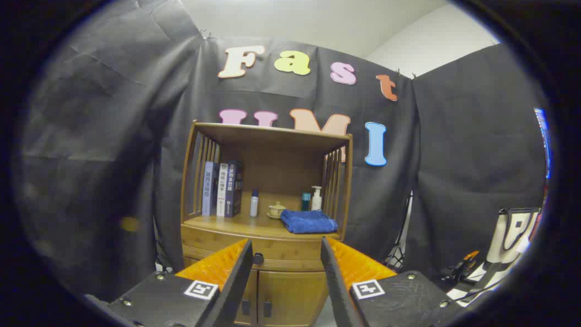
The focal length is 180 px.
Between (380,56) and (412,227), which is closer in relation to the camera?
(412,227)

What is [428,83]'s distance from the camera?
103.7cm

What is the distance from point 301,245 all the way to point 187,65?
1.281 m

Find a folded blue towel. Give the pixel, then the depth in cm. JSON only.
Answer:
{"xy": [309, 221], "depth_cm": 59.4}

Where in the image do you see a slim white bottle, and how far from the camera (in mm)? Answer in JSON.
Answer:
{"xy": [254, 203], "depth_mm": 795}

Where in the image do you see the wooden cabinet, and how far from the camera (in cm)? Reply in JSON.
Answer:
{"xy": [265, 231], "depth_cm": 57.8}

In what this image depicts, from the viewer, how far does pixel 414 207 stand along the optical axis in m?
1.055

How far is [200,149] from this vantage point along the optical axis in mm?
647

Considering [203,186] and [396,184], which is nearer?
[203,186]

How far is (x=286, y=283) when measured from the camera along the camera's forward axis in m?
0.503

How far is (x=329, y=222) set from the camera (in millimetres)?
604

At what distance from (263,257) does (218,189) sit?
1.256 ft

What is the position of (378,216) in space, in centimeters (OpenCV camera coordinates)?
(57.1, 38.4, 102.2)

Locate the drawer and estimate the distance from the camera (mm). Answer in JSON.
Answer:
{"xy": [265, 253], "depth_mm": 511}

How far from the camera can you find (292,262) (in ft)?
1.693

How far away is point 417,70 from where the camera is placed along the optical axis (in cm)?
114.0

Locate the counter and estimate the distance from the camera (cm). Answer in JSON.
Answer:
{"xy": [242, 225], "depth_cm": 61.5}

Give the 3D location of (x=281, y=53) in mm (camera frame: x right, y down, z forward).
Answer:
(-63, -848, 1002)

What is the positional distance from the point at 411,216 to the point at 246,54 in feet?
5.753

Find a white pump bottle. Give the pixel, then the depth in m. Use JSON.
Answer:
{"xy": [316, 198], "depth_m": 0.832}

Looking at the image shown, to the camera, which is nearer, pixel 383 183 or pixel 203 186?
pixel 203 186

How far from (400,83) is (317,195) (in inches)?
50.50

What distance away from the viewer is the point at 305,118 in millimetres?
980
